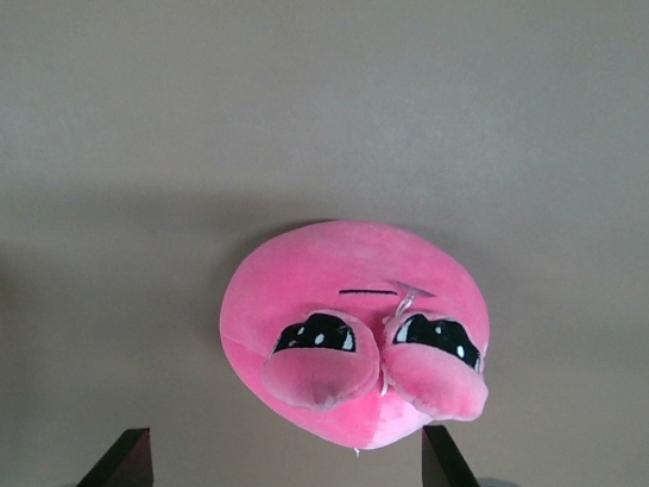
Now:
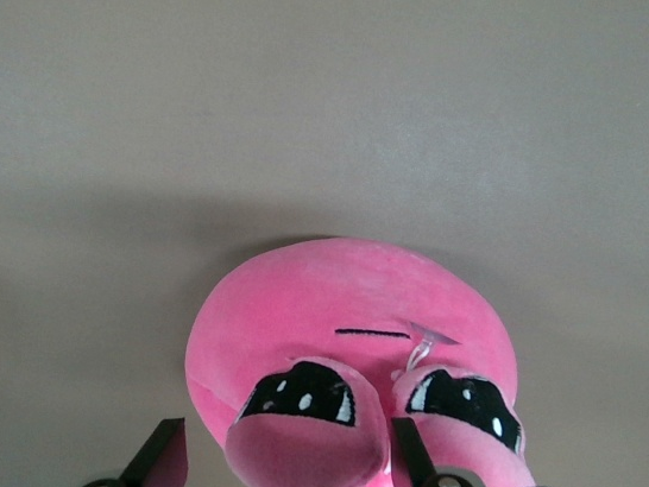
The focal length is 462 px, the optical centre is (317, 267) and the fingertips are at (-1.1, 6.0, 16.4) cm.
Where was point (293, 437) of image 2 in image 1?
[312, 361]
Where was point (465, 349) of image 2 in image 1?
[441, 302]
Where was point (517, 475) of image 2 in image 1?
[473, 382]
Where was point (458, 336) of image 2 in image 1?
[436, 292]
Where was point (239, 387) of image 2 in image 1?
[266, 339]
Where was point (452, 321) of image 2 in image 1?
[431, 281]
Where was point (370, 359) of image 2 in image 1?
[366, 311]
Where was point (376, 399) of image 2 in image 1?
[371, 336]
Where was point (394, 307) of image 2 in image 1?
[384, 271]
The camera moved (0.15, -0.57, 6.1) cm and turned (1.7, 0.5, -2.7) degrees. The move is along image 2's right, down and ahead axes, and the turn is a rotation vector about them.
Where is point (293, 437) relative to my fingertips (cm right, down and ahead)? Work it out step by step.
Same point in image 1: (312, 361)
Lens distortion: small
Without the rotation = (312, 361) rotated by (-1.7, -0.5, 2.7) degrees = (303, 375)
Shift in y = 375 − 437 = -62 px
Pixels from centre = 375 − 267 = 108 px
Depth = (focal length × move down − pixels from centre × move ahead) / shift = (462 × (-0.57) − 108 × 6.1) / (-62) = (-263.34 − 658.8) / (-62) = -922.14 / (-62) = 14.9 cm
Right of the camera = (x − centre x) × depth / focal length = (293 − 317) × 14.9 / 462 = -0.8 cm
Down from the camera = (y − centre y) × depth / focal length = (437 − 267) × 14.9 / 462 = 5.5 cm
From the fingertips = (right, down, depth) − fingertips = (-0.8, 5.5, 14.9) − (-1.1, 6.0, 16.4) = (0.3, -0.5, -1.5) cm
Between the fingers? yes
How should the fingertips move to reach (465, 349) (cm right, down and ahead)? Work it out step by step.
Same point in image 1: (441, 302)
Lens distortion: small
Without the rotation = (441, 302) rotated by (-1.7, -0.5, 2.7) degrees = (435, 321)
Shift in x = 435 − 465 = -30 px
Pixels from centre = 435 − 317 = 118 px
Depth = (focal length × move right − pixels from centre × move ahead) / shift = (462 × 0.15 − 118 × 6.1) / (-30) = (69.3 − 719.8) / (-30) = -650.5 / (-30) = 21.7 cm
Right of the camera = (x − centre x) × depth / focal length = (465 − 317) × 21.7 / 462 = 7.0 cm
Down from the camera = (y − centre y) × depth / focal length = (349 − 267) × 21.7 / 462 = 3.9 cm
From the fingertips = (right, down, depth) − fingertips = (7.0, 3.9, 21.7) − (-1.1, 6.0, 16.4) = (8.1, -2.1, 5.3) cm
Between the fingers? no
